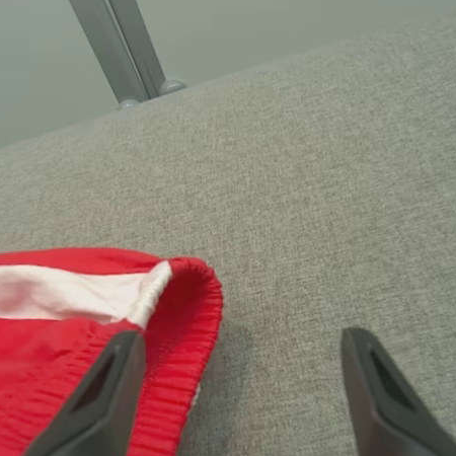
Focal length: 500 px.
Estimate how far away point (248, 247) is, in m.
0.195
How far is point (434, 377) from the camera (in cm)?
14.3
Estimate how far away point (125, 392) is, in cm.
9.3
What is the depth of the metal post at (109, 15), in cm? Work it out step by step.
Real size ~ 6.7 cm
Opposite edges: (82, 28), (136, 3)
Apparent size = sqrt((136 - 82)**2 + (28 - 3)**2) = 60 px
Depth = focal length * real size / apparent size = 500 * 6.7 / 60 = 55.8 cm
